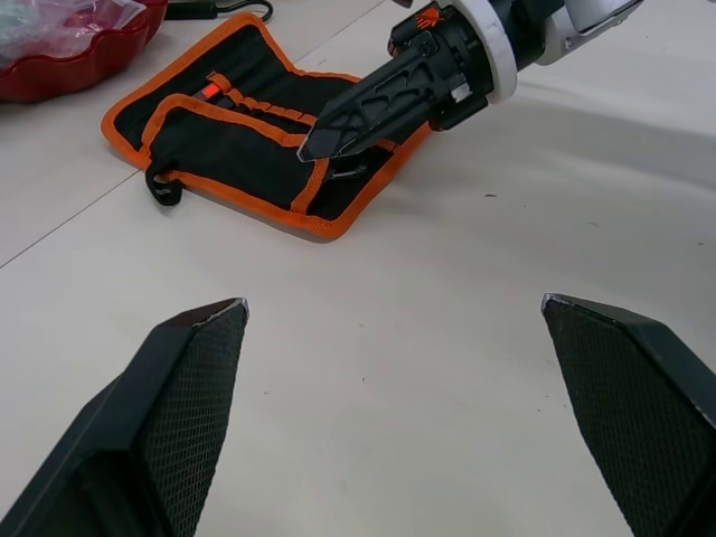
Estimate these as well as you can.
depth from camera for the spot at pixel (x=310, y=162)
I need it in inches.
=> around 11in
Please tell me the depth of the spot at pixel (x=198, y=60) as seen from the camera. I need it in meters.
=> around 0.35m
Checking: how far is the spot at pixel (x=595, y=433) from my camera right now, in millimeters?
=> around 83mm
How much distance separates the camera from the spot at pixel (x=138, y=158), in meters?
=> around 0.31m
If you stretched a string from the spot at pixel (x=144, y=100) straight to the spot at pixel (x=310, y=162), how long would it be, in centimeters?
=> around 16cm
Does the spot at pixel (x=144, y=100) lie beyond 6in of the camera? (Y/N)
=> Y
